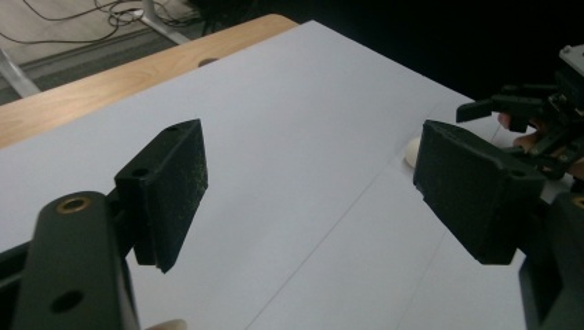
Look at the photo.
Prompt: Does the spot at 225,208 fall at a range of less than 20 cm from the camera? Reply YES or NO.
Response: NO

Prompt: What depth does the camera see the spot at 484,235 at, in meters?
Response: 0.079 m

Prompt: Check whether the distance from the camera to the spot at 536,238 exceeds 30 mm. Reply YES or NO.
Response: YES

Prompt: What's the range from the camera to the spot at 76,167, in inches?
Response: 11.7 in

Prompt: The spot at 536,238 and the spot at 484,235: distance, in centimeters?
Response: 1.1 cm

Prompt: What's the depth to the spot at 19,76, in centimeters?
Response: 125.8 cm

